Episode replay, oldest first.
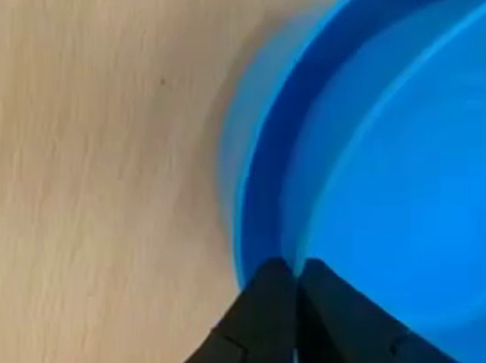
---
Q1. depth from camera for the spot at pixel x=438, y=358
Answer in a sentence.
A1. From the viewpoint of this photo, the spot at pixel x=438, y=358 is 0.068 meters away.

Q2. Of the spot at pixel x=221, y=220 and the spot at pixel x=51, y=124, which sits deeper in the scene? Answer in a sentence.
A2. Comparing the spot at pixel x=51, y=124 and the spot at pixel x=221, y=220, the more distant object is the spot at pixel x=221, y=220.

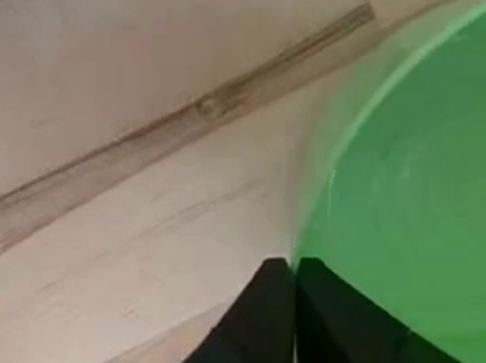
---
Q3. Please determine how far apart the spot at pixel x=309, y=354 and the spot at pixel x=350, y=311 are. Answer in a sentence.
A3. In the real scene, the spot at pixel x=309, y=354 and the spot at pixel x=350, y=311 are separated by 0.011 meters, point to point.

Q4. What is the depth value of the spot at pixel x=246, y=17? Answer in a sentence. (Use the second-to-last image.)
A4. The z-distance from the camera to the spot at pixel x=246, y=17 is 0.155 meters.

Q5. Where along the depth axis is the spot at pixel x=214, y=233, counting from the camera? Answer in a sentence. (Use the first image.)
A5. The spot at pixel x=214, y=233 lies at roughly 0.173 meters from the camera.

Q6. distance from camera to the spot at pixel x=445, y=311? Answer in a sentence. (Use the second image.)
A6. The spot at pixel x=445, y=311 appears at a camera distance of 0.157 meters.

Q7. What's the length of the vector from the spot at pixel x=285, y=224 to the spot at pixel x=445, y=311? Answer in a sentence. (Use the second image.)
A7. Measured point to point, the spot at pixel x=285, y=224 and the spot at pixel x=445, y=311 are 0.052 meters apart.

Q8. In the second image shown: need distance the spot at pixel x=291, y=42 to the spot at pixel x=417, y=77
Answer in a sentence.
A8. From the spot at pixel x=291, y=42 to the spot at pixel x=417, y=77 it is 0.030 meters.

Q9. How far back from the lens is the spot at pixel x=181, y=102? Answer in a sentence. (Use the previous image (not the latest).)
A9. Along the camera's viewing axis, the spot at pixel x=181, y=102 is 0.157 meters out.

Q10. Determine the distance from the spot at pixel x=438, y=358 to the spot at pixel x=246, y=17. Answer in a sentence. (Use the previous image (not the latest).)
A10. The vector from the spot at pixel x=438, y=358 to the spot at pixel x=246, y=17 has a length of 0.110 meters.

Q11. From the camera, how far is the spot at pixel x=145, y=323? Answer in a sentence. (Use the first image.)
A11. The spot at pixel x=145, y=323 has a depth from the camera of 0.173 meters.

